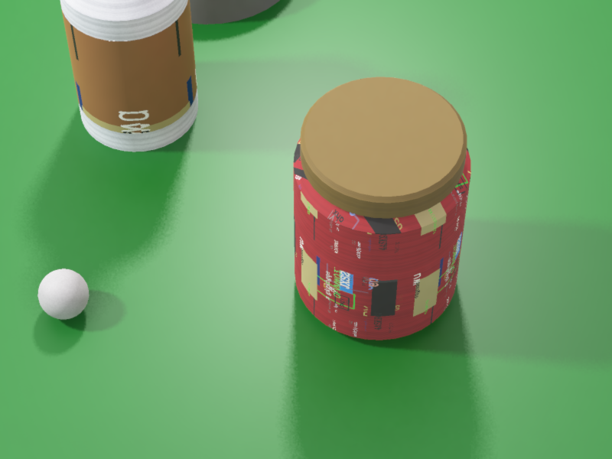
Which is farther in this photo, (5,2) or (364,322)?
(5,2)

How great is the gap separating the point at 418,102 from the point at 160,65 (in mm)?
155

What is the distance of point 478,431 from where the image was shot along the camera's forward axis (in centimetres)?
71.9

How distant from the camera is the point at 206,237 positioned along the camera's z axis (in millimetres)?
790

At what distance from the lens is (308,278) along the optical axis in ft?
2.407

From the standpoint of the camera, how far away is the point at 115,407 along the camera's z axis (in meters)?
0.728

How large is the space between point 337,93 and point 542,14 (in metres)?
0.237

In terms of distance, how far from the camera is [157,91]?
79.4 centimetres

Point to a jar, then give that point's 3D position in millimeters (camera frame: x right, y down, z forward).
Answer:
(379, 206), at (33, -10, 666)

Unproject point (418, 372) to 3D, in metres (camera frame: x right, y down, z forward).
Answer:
(0.055, 0.070, 0.739)

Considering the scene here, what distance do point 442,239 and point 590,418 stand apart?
11.6cm

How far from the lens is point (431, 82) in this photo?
0.858 m

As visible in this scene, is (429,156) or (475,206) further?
(475,206)

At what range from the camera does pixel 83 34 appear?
764 millimetres

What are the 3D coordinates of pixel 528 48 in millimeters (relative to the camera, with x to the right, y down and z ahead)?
(129, -105, 874)

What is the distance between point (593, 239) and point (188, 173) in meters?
0.219

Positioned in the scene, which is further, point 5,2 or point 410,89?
point 5,2

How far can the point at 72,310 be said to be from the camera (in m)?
0.745
